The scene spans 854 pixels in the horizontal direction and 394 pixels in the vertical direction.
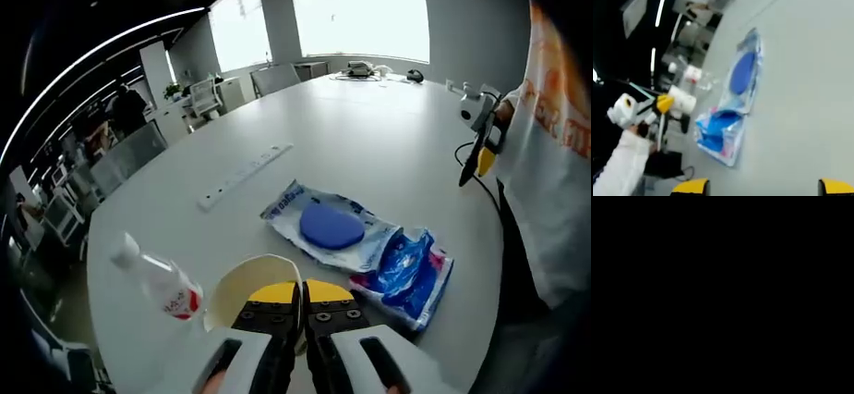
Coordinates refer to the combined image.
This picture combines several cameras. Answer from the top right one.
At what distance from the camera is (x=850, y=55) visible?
0.120 m

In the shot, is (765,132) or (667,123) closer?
(765,132)

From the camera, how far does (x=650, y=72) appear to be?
4.534 m

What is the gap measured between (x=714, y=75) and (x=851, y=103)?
0.512m

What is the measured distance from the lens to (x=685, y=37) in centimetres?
423.3

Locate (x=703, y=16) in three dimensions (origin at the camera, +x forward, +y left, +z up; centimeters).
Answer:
(311.0, 57.4, 190.1)

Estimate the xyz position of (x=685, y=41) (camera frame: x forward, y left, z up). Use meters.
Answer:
(4.304, 1.265, 1.763)

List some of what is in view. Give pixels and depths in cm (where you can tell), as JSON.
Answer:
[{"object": "white sleeve", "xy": [623, 164]}, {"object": "packet", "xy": [742, 76], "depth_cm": 32.3}]

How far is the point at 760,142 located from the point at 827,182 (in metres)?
0.149

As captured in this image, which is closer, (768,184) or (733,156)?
(768,184)

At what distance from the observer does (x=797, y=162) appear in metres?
0.145

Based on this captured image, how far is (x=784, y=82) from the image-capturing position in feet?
0.701

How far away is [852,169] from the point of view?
84 millimetres

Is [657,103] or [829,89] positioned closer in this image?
[829,89]

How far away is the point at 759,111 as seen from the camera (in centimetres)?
24.6

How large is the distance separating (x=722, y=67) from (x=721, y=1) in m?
2.796

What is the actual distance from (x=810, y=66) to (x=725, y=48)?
45.5cm

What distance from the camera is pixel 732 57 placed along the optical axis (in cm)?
46.6
